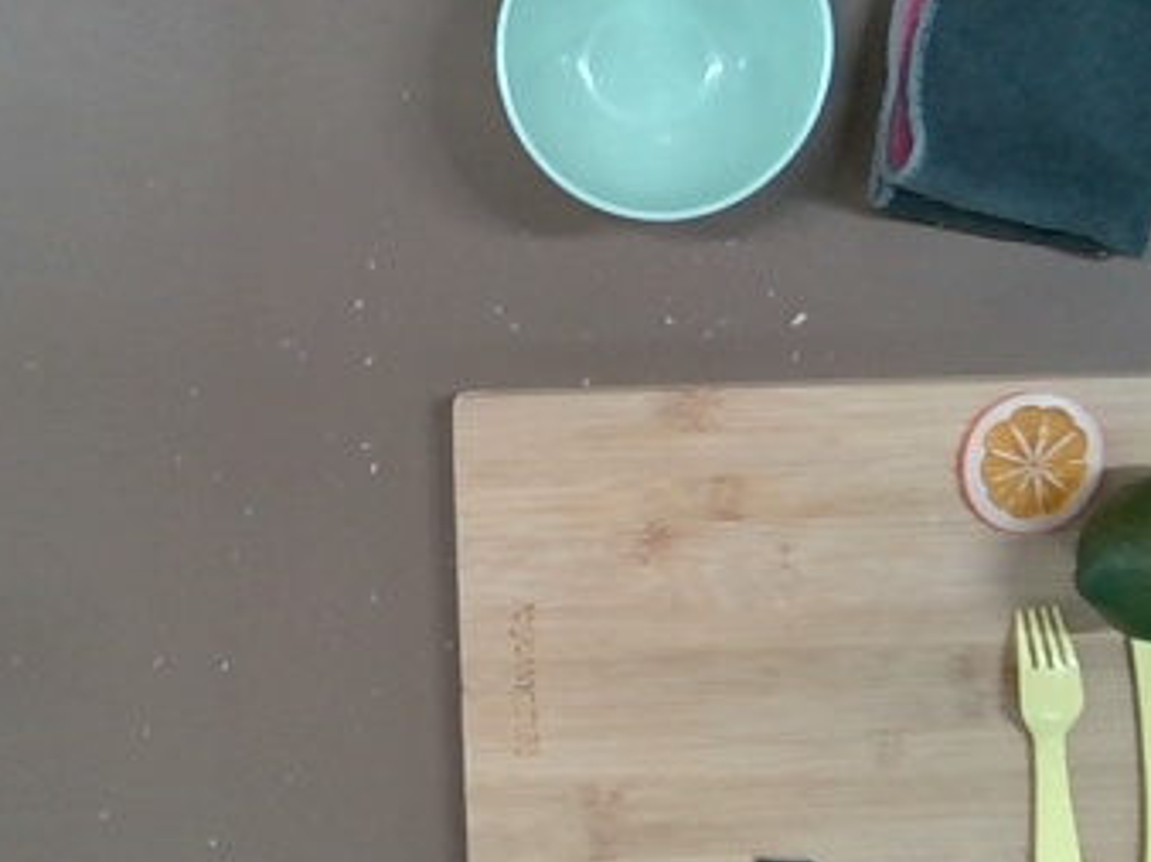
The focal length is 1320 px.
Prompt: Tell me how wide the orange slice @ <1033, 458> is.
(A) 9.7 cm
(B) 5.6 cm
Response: B

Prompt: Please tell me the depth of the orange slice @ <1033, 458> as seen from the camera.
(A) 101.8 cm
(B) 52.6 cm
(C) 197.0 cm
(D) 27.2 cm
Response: B

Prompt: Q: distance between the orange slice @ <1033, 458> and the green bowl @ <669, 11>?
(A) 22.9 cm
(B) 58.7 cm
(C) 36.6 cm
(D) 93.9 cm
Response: A

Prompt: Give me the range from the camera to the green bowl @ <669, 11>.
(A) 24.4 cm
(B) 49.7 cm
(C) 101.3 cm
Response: B

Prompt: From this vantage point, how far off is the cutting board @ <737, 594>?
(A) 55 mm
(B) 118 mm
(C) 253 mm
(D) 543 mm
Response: D

